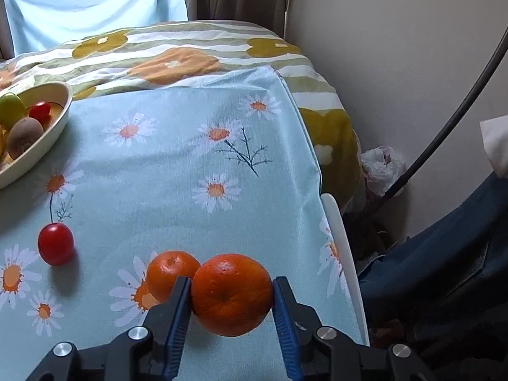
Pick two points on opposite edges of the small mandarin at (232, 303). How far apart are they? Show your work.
Actual size ≈ 3.8 cm
Opposite edges: (232, 253), (232, 337)
Apparent size = 337 - 253 = 84 px
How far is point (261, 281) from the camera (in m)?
0.108
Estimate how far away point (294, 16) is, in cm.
96.3
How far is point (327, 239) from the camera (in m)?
0.162
